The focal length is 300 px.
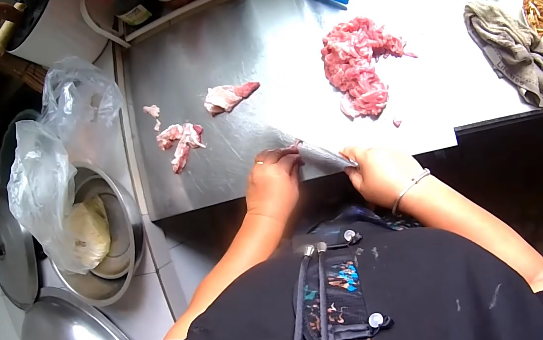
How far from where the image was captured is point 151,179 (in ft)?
1.945

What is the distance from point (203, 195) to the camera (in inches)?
21.51

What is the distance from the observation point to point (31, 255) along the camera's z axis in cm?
58.0

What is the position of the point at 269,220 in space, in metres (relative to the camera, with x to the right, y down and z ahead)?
(-0.003, 0.070, 0.421)

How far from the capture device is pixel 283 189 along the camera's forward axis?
43.1 cm

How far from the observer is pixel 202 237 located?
717mm

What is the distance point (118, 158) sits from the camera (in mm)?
546

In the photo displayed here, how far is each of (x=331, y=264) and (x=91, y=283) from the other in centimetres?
51.9

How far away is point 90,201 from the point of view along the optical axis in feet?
1.760

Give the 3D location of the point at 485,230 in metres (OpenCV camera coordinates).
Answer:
(0.234, 0.060, 0.268)

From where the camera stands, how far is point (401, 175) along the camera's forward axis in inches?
13.21

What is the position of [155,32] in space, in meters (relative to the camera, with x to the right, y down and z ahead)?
(-0.255, -0.306, 0.584)

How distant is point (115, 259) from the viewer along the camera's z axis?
0.555 metres
